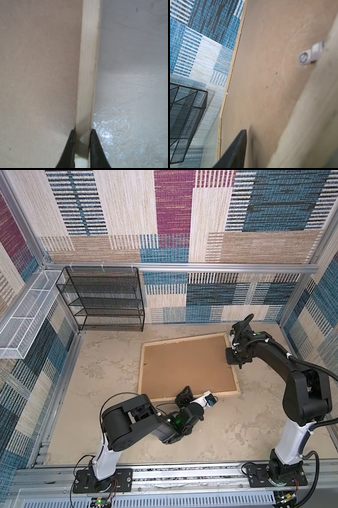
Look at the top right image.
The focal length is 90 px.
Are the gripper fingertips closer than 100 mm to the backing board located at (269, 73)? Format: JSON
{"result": true}
